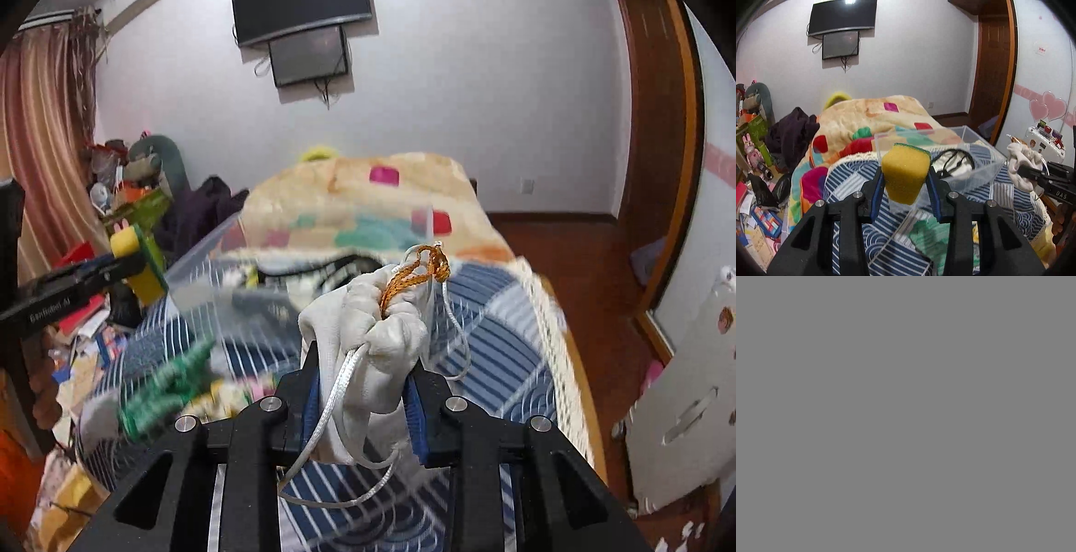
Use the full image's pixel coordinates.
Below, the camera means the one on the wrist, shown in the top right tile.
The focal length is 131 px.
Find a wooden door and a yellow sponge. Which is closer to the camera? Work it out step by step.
Wooden door: pixel (991, 70), depth ≈ 153.9 cm
Yellow sponge: pixel (904, 172), depth ≈ 9.8 cm
Compare the depths: 9.8 < 153.9
Answer: yellow sponge
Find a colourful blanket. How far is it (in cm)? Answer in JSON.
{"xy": [871, 118], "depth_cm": 64.7}
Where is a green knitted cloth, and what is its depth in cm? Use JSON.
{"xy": [931, 233], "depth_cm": 13.8}
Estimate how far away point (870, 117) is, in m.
0.66
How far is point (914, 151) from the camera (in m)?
0.11
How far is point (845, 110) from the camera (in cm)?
66.7
